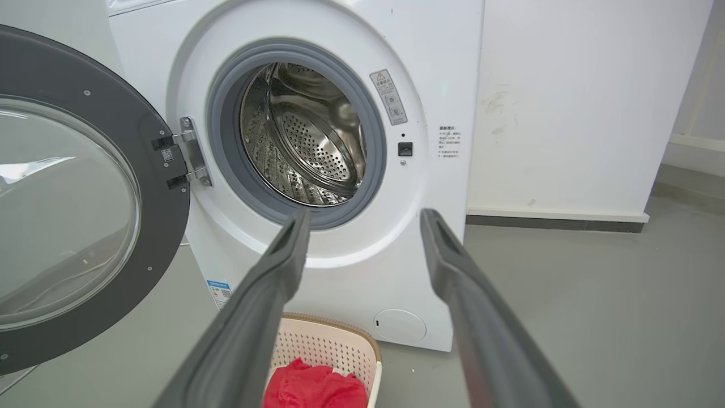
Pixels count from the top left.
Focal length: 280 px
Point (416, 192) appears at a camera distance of 476 millimetres.
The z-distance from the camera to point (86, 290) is 427 millimetres.
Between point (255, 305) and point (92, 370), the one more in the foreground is point (255, 305).
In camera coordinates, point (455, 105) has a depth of 386 millimetres.
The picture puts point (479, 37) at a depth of 343 millimetres.
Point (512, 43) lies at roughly 822 millimetres from the camera.
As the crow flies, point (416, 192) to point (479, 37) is 237 millimetres.
